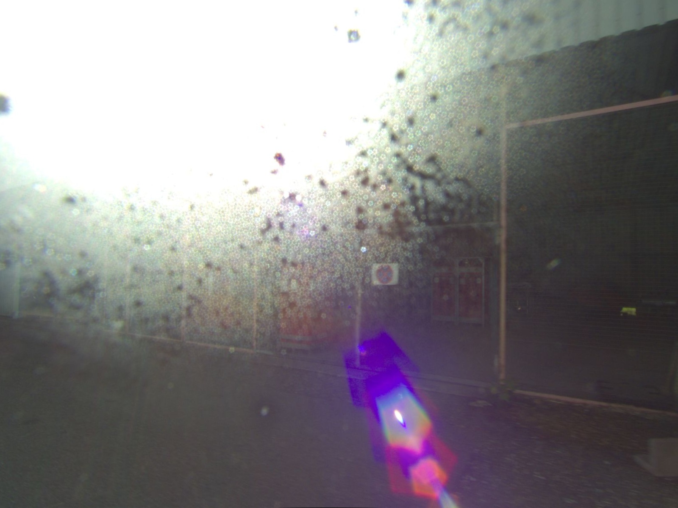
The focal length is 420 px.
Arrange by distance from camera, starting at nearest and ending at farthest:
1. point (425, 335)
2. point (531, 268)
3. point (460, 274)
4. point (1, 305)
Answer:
1. point (425, 335)
2. point (460, 274)
3. point (1, 305)
4. point (531, 268)

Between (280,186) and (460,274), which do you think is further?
(280,186)

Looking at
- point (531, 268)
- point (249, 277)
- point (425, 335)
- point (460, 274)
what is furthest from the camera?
point (531, 268)

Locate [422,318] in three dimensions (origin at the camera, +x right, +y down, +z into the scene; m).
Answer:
(2.66, 2.01, 13.39)

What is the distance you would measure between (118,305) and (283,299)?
526 cm

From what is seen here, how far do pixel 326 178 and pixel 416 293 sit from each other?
5337 millimetres

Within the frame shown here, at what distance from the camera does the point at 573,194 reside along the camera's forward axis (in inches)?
616

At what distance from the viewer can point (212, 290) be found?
8257 mm

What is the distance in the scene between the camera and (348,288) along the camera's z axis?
8.82 m

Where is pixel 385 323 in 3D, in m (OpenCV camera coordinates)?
(1.10, 1.57, 9.81)

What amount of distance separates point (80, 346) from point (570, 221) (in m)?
17.5

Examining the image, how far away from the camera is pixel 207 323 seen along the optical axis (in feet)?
27.3

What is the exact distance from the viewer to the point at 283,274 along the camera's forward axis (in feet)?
24.6

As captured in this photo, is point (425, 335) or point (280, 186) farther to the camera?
point (280, 186)

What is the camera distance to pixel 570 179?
46.6ft

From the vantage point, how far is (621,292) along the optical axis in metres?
15.5

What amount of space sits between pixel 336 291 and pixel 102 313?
22.4 ft

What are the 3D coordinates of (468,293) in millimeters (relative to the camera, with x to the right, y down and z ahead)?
(3646, 1065, 11801)

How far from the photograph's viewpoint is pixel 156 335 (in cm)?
882

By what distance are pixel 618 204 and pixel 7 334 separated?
65.9ft

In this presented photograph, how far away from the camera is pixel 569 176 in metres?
13.9

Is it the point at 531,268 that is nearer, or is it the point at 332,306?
the point at 332,306

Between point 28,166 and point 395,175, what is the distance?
37.4 ft
